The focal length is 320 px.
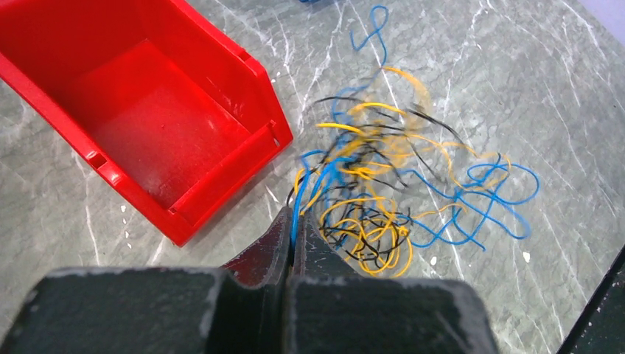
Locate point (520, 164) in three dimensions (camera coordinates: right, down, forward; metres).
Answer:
(0.235, -0.016, 0.354)

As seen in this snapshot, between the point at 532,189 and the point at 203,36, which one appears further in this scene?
the point at 532,189

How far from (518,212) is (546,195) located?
4.9 cm

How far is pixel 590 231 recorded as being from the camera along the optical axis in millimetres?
347

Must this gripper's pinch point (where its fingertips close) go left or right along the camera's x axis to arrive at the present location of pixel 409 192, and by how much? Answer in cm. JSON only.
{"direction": "right", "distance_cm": 10.0}

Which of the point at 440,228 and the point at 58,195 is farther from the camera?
the point at 440,228

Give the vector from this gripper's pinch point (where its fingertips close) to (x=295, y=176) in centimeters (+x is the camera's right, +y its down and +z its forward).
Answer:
(-0.8, -2.0, 13.3)

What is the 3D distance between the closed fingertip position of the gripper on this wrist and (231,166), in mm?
97

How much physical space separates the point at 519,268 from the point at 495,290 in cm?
3.8

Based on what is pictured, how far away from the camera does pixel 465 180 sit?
1.075 ft

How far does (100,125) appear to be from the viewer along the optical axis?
255 millimetres

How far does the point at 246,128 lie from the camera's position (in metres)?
0.283

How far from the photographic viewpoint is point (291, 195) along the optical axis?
0.907 feet

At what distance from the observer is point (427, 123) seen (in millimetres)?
342

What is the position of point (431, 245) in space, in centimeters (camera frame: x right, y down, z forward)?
(11.1, 6.2, 29.3)

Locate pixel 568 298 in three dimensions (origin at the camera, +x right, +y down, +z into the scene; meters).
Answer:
(0.253, 0.117, 0.310)

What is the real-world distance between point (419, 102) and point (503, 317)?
0.227 metres

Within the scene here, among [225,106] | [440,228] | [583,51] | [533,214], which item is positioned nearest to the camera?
[225,106]

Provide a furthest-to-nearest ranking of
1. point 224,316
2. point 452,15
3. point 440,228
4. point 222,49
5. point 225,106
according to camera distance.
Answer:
point 452,15
point 440,228
point 225,106
point 222,49
point 224,316

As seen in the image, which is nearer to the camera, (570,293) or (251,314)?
(251,314)

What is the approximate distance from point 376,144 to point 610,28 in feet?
1.624

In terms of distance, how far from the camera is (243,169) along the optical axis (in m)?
0.236

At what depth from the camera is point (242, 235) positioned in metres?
0.255

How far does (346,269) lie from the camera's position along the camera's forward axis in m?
0.081

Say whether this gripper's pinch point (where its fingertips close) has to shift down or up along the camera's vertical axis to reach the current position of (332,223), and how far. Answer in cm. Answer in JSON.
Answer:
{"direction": "down", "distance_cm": 2.1}

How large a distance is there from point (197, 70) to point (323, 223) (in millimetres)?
168

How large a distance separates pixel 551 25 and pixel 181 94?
526 mm
